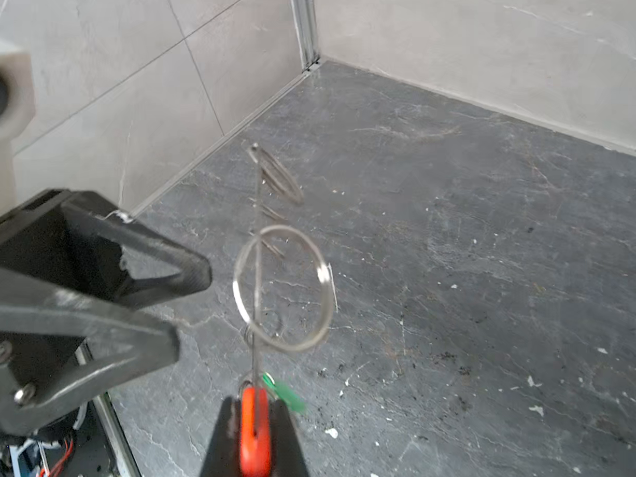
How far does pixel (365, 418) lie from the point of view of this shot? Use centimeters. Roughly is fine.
About 40cm from the camera.
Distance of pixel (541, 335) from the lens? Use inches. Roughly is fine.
Its depth is about 17in.
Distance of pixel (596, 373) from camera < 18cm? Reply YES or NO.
NO
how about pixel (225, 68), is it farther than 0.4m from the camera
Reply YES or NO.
YES
